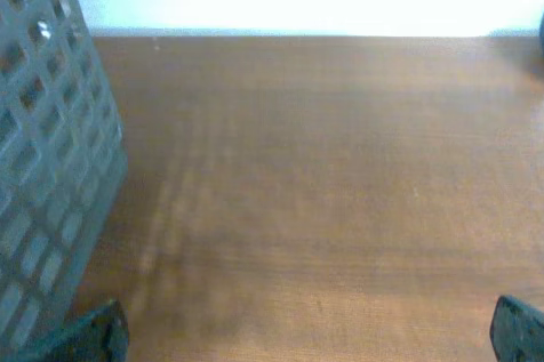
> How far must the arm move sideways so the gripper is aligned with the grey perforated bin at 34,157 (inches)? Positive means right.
-6.9
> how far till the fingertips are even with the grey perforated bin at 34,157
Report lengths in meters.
0.145
